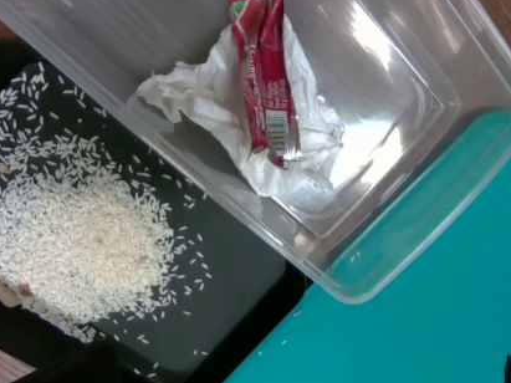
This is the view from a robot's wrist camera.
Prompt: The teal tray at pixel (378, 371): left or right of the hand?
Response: Right.

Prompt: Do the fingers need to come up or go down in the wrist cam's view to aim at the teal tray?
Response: Down.

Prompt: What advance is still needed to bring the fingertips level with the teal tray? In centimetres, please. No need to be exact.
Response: Roughly 23 cm.

